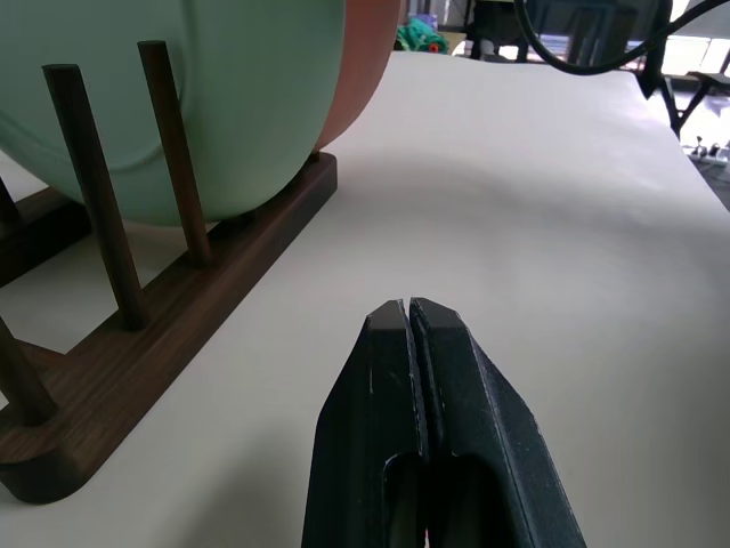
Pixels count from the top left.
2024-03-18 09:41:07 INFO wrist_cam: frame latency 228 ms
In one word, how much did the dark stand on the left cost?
Unknown
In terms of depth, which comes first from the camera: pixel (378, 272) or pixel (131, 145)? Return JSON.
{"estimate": "pixel (131, 145)"}
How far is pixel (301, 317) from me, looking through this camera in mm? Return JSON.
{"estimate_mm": 185}
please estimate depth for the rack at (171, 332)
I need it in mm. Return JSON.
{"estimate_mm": 153}
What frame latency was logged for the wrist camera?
228 ms
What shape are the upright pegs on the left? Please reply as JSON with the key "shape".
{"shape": "cylindrical"}
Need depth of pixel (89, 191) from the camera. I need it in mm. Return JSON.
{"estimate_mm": 128}
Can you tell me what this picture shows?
A closed black gripper points out over a white tabletop, with a dark wooden rack holding a pale green and a pink rounded item on the left, and a cluttered room in the background.
